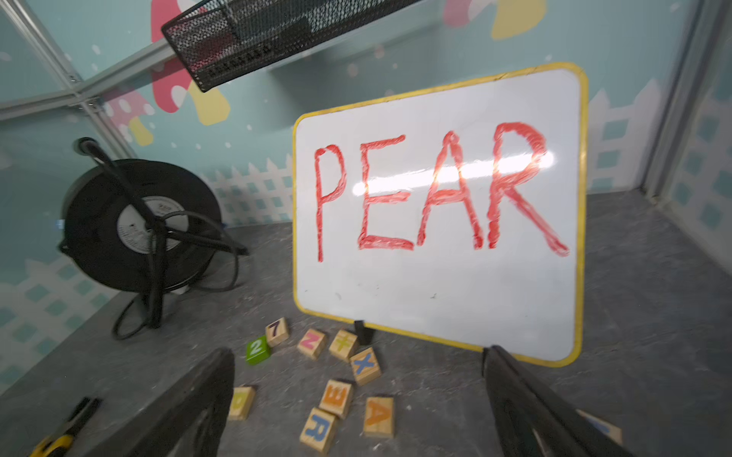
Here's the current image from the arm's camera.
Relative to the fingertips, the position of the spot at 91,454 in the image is lower.
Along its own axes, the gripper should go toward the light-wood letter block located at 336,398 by 2.8 cm to the left and 21.1 cm down.
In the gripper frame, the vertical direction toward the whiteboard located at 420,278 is down.
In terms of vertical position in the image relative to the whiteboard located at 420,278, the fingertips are further down.
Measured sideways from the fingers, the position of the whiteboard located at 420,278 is 7.2 cm to the right.
